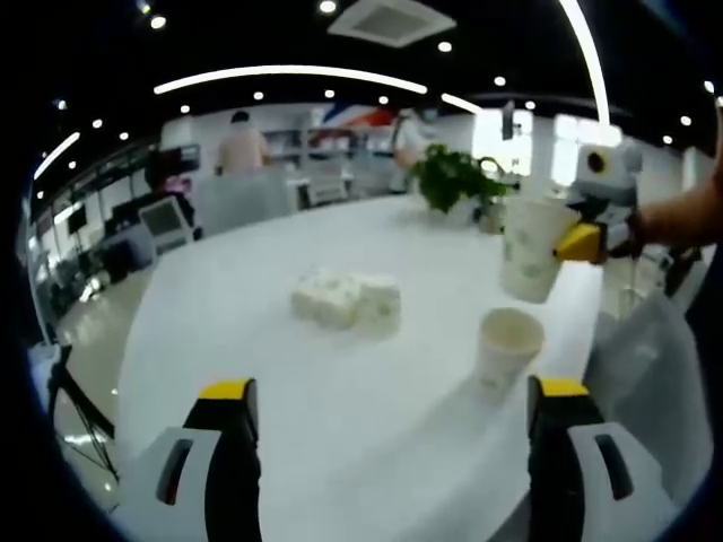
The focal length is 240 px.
Let me know the depth of the potted plant at (454, 178).
Answer: 72.4 cm
What's the camera's distance to pixel (563, 294)?
Answer: 43.9 cm
For this photo, is pixel (507, 396) or pixel (313, 443) closer to the camera?
Answer: Pixel (313, 443)
Measure the straight-line distance from the potted plant at (454, 178) to pixel (296, 246).
Answer: 54.7 cm
Can you tell how far pixel (328, 475) is from the camera?
Answer: 16.5 cm
How far away from the viewer does pixel (420, 127) sit?
Answer: 143.2 cm
What's the straight distance from pixel (313, 443) over to pixel (563, 294)?
Answer: 55.1 cm
In terms of depth, which comes first from the camera: pixel (450, 218) or pixel (296, 246)?
Answer: Pixel (296, 246)
